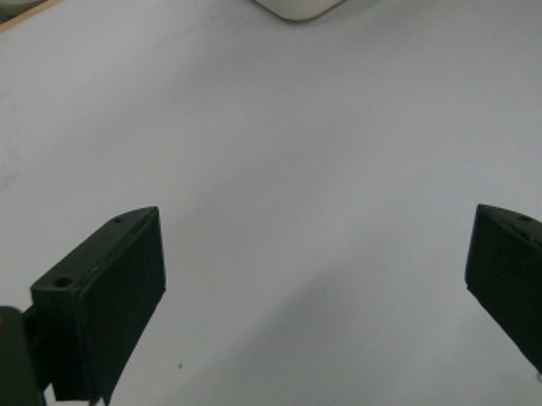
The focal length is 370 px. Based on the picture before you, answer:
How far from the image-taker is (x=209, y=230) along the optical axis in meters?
0.175

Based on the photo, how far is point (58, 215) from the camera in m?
0.198

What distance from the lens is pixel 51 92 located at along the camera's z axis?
0.259 meters

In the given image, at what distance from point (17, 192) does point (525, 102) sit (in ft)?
0.919

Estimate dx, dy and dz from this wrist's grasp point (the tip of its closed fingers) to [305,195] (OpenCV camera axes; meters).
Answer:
(0.005, -0.010, 0.064)

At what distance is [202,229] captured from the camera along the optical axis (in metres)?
0.177

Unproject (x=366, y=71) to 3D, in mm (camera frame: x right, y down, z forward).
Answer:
(56, -76, 212)

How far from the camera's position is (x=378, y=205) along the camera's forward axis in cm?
16.6

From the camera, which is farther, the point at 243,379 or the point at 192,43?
the point at 192,43

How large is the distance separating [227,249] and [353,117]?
0.097 metres

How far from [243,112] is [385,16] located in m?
0.115

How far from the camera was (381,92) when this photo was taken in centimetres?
20.1

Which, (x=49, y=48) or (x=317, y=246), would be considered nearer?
(x=317, y=246)

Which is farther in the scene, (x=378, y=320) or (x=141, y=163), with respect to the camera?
(x=141, y=163)

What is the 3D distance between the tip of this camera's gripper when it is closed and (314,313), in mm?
51

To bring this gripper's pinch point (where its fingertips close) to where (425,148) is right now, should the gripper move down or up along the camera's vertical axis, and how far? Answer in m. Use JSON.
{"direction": "up", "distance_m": 0.033}

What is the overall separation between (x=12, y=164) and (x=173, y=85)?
0.364ft

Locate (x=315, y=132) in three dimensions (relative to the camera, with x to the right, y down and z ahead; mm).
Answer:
(24, -37, 195)

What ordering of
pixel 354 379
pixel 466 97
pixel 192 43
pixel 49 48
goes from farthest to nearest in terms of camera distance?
pixel 49 48 > pixel 192 43 > pixel 466 97 > pixel 354 379

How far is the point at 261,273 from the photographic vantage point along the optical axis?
0.160 metres

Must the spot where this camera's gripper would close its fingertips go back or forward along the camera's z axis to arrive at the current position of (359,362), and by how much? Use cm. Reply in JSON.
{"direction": "forward", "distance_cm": 2.2}

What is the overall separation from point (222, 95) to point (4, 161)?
143 mm

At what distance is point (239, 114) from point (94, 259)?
156 mm

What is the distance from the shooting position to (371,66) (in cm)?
21.3

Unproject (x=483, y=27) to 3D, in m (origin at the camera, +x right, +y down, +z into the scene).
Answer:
(0.126, -0.104, 0.213)

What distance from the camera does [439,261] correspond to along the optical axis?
0.148 meters

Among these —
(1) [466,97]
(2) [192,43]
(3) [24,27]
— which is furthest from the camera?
(3) [24,27]
